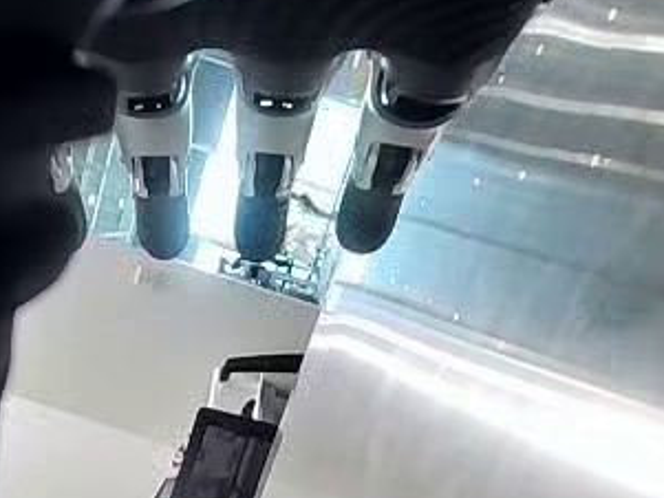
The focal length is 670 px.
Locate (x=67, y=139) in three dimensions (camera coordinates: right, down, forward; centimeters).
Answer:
(-2.3, -1.0, 5.7)

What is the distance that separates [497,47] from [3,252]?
8.1cm

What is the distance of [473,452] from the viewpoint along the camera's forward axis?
216 millimetres

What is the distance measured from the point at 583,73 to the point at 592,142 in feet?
0.14

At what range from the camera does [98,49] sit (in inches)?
4.05

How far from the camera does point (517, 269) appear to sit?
0.25m

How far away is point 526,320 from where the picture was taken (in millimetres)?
227

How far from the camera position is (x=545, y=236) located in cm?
24.2

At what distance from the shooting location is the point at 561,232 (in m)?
0.23

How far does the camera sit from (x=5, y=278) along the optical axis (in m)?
0.05

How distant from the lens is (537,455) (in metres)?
0.18

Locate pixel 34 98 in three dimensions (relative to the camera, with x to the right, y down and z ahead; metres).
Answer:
(-0.023, -0.012, 0.051)

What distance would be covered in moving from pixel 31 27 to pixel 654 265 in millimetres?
166

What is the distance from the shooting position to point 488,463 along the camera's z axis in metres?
0.20

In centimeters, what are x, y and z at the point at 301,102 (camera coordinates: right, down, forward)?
(-0.8, -3.3, 16.2)
